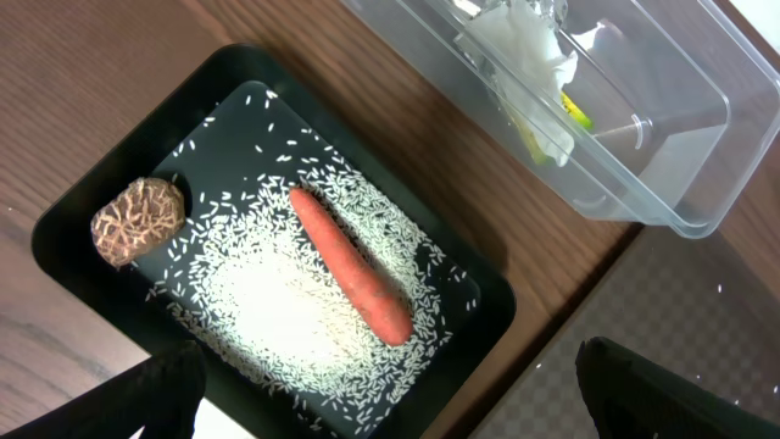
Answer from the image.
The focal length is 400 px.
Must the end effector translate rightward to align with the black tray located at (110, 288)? No
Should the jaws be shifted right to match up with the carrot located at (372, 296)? No
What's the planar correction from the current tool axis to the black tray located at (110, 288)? 7.5 inches to the left and 3.4 inches down
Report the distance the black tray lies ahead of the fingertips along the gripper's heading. Approximately 5.8 inches
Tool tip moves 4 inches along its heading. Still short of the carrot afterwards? Yes
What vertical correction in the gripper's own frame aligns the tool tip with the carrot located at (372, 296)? 3.8 inches down
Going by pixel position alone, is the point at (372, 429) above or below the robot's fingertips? Below
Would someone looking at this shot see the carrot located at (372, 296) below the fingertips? No
